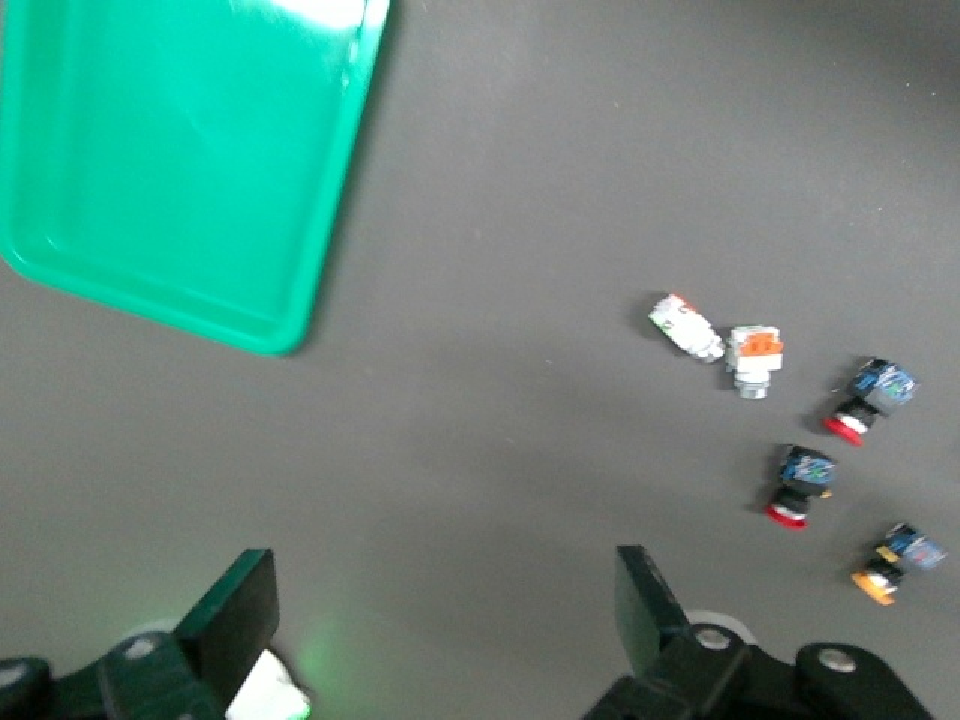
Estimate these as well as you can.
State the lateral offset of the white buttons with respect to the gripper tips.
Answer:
17.8 cm right.
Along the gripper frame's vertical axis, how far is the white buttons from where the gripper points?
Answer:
6.7 cm up.
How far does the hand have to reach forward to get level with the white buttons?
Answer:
32.4 cm.
